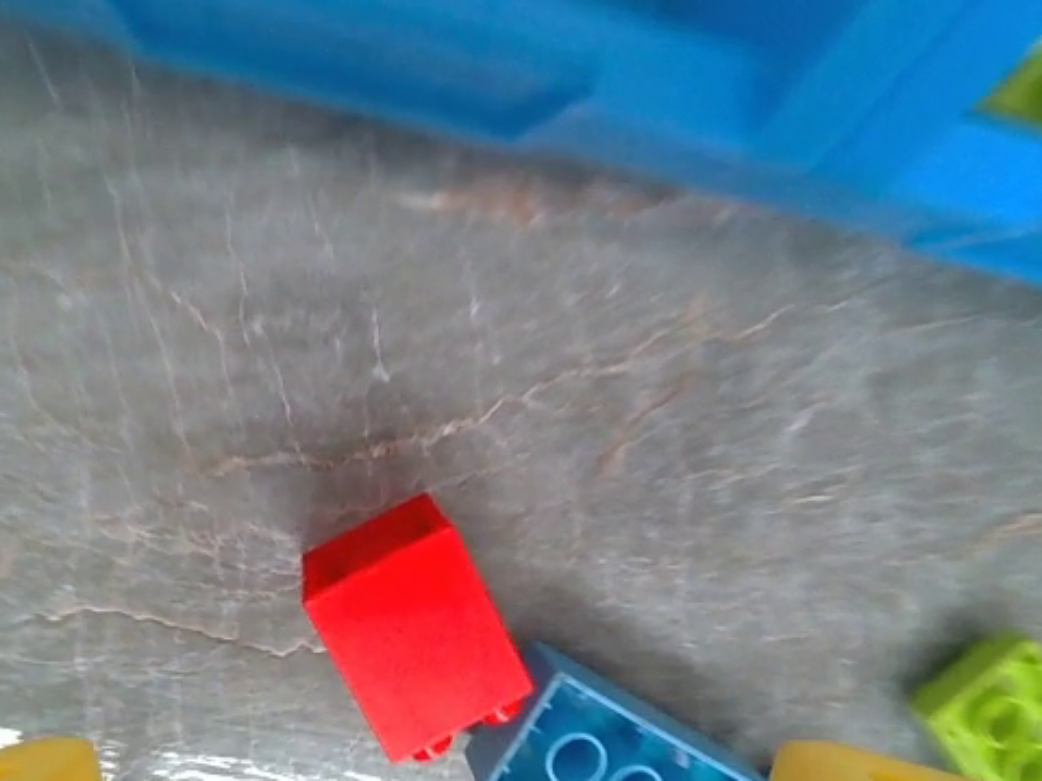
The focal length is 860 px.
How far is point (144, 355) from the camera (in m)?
0.177
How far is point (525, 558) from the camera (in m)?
0.196
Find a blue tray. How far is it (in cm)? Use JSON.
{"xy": [392, 38], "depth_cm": 12.4}
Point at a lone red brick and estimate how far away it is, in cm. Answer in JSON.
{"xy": [414, 625], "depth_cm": 16.2}
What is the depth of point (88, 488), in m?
0.180
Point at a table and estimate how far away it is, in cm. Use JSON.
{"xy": [66, 375], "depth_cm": 17.6}
